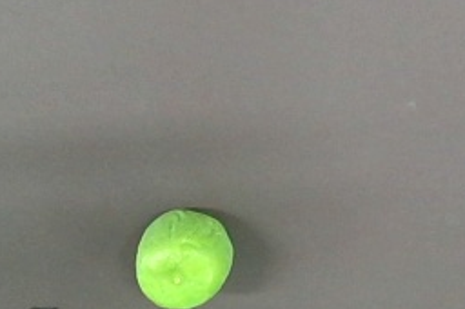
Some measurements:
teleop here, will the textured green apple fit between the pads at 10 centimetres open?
yes

